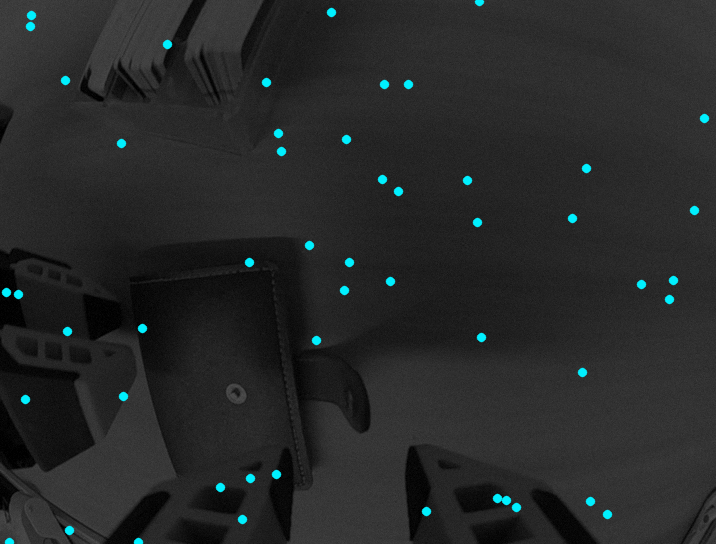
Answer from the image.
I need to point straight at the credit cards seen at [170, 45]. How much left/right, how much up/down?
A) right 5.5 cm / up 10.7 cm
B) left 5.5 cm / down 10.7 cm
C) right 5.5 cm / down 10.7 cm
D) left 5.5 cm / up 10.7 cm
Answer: D
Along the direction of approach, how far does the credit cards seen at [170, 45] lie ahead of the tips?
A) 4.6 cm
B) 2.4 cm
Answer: A
